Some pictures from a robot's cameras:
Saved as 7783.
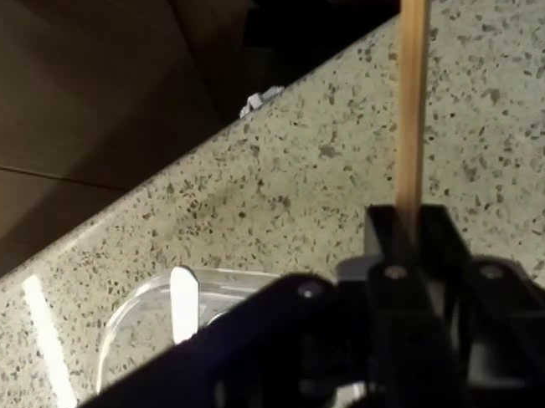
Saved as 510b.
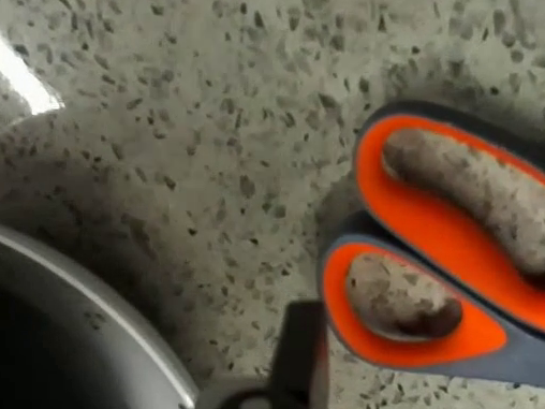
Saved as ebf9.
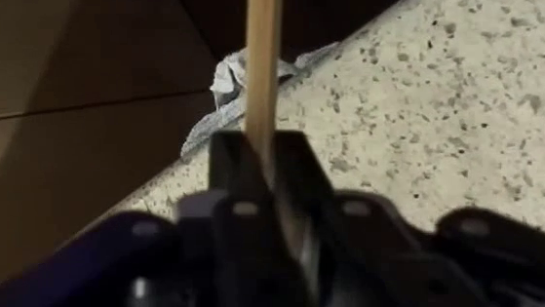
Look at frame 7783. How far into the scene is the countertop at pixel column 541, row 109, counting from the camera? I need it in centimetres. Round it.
26cm

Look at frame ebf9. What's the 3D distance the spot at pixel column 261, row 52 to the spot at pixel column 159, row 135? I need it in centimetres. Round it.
79cm

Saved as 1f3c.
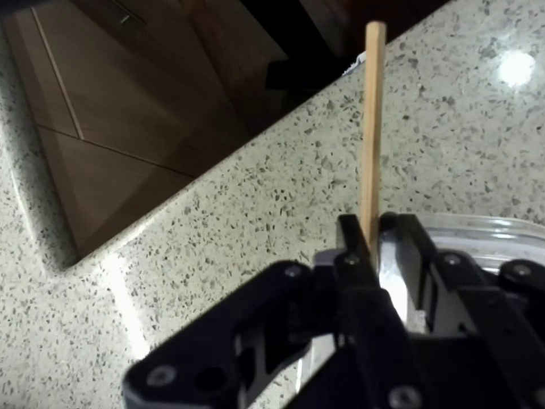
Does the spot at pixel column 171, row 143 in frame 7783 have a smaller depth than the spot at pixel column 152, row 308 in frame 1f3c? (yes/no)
no

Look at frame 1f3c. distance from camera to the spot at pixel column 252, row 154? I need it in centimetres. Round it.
28cm

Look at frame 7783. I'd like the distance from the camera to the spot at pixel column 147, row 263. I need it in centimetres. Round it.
35cm

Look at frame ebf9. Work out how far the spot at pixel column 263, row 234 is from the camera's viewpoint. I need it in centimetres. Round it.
12cm

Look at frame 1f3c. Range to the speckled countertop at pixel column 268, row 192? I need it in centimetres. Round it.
27cm

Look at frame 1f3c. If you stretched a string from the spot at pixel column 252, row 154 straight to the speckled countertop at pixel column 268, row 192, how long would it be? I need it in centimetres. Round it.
3cm

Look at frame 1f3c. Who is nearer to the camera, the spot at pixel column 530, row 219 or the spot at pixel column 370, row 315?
the spot at pixel column 370, row 315

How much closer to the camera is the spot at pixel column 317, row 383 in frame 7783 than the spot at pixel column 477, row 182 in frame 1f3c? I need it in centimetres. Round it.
10cm

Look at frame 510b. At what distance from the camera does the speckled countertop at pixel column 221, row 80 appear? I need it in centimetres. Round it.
21cm

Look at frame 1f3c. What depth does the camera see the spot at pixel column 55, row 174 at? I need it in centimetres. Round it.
41cm

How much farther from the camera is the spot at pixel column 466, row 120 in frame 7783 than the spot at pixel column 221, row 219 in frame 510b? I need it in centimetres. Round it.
6cm

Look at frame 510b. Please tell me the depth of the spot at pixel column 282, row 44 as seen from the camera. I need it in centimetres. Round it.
20cm

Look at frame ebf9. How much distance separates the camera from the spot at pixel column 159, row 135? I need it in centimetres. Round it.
93cm

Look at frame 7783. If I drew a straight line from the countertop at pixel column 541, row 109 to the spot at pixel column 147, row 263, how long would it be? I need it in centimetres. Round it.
22cm

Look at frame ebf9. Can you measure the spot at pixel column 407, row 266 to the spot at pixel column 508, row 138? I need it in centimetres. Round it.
21cm

